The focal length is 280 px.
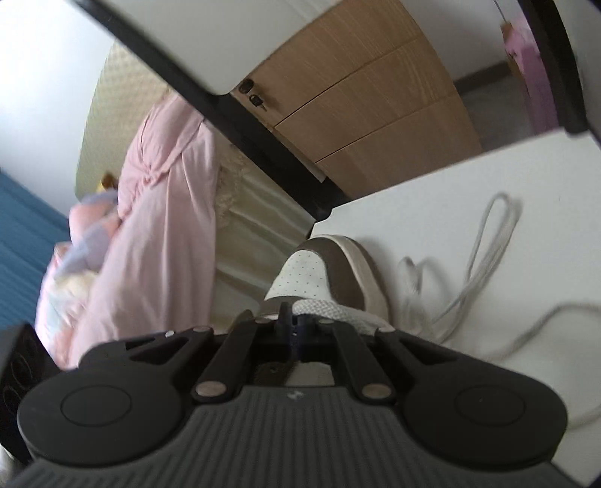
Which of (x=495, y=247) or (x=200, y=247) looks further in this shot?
(x=200, y=247)

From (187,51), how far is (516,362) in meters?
0.375

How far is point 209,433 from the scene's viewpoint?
4.3 centimetres

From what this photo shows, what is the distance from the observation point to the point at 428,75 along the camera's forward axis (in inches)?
17.15

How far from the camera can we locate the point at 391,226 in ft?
0.866

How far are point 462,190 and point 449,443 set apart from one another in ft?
0.775

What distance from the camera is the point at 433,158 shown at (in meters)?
0.607

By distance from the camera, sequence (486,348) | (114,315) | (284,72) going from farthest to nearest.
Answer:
(284,72), (114,315), (486,348)

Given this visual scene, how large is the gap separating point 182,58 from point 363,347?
296 millimetres

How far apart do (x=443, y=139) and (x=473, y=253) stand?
0.490 meters

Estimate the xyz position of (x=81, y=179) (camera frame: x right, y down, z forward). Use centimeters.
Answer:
(-148.2, -43.4, 152.2)

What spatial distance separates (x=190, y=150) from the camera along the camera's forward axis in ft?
2.012

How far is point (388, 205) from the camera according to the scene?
11.03 inches

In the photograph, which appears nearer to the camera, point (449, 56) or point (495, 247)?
point (495, 247)

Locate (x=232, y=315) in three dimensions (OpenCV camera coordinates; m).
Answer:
(-0.126, 0.154, 0.561)

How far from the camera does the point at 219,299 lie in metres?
0.551

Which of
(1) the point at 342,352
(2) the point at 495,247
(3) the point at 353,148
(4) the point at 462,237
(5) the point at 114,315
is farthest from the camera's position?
(3) the point at 353,148

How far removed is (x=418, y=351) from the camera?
0.239ft

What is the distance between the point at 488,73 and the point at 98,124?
5.628ft

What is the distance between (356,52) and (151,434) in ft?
1.903

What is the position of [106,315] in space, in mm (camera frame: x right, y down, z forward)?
(-337, 133, 412)

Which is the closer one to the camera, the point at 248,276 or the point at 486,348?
the point at 486,348

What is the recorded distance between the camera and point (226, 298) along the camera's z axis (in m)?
0.564
